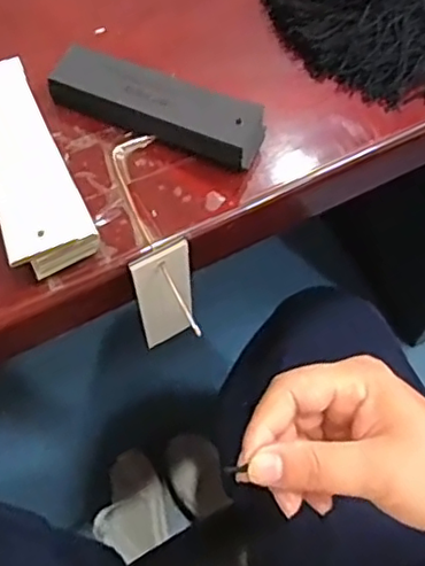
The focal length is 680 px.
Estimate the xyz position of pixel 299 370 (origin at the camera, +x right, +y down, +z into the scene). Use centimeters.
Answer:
(4.2, 3.9, 33.8)

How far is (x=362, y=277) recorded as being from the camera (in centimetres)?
110.8

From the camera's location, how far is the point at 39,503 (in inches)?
41.06

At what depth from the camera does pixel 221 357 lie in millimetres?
1051

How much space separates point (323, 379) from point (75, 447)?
0.783m

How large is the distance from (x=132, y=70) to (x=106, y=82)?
1.8 centimetres

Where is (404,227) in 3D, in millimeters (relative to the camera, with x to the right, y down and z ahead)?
(280, -83, 981)

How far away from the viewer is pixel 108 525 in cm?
90.3

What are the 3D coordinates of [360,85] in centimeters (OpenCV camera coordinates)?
(9.3, -12.4, 40.8)

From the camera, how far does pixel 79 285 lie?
360 mm

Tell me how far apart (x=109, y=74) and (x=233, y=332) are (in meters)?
0.698

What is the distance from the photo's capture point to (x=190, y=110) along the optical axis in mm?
375

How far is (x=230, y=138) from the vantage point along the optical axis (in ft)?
1.211

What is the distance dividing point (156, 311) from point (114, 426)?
0.176m

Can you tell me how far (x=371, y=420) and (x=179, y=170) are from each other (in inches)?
6.58

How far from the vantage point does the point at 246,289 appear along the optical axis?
3.429 ft

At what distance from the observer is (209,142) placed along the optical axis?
14.74 inches

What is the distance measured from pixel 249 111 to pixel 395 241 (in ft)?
2.261
